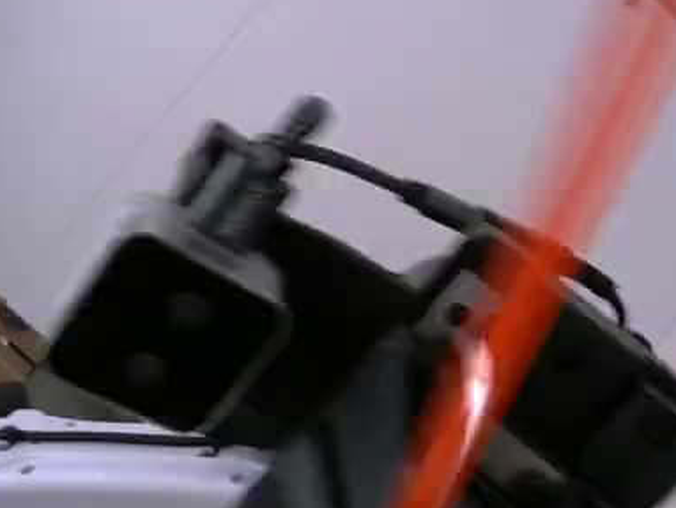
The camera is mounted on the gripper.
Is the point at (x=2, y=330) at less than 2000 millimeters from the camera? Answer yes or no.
no
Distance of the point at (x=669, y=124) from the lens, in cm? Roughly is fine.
79 centimeters
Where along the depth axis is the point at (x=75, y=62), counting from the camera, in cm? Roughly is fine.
79 centimeters
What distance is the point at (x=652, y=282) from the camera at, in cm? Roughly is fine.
81 centimeters
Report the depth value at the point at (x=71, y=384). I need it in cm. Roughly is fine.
15 centimeters
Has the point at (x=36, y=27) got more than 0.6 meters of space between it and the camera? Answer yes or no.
yes
